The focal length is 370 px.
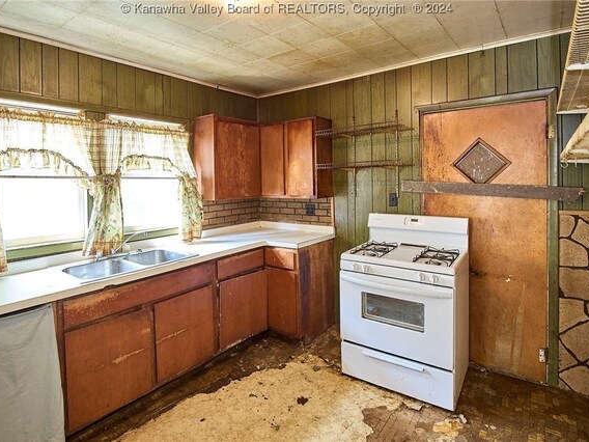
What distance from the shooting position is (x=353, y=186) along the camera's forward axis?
342cm

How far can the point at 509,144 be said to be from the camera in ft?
8.68

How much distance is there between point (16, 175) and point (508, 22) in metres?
3.21

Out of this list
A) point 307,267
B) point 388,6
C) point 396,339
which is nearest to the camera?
point 388,6

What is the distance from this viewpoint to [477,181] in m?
2.79

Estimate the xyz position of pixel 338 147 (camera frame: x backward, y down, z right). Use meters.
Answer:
(-3.50, -0.69, 0.41)

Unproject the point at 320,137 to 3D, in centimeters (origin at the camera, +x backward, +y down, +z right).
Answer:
(-338, -76, 24)

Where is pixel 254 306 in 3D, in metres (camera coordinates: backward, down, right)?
(-3.17, 0.74, -0.35)

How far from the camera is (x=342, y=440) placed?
6.72 ft

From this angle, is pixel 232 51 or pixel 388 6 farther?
pixel 232 51

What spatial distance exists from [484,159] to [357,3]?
1.47 metres

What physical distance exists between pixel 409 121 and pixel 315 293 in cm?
166

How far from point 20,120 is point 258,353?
7.72 ft

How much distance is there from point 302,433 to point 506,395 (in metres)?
1.41

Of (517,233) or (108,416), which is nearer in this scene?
(108,416)

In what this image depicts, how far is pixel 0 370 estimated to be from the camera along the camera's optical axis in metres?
1.70

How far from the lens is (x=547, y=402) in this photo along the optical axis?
2.41 m

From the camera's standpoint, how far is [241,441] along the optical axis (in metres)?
2.04

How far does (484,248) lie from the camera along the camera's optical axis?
2787 millimetres

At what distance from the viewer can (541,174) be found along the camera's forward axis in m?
2.55

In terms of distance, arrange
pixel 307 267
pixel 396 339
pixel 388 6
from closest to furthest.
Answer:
pixel 388 6 < pixel 396 339 < pixel 307 267

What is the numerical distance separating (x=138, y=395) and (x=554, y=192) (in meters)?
3.00

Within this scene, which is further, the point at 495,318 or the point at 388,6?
the point at 495,318
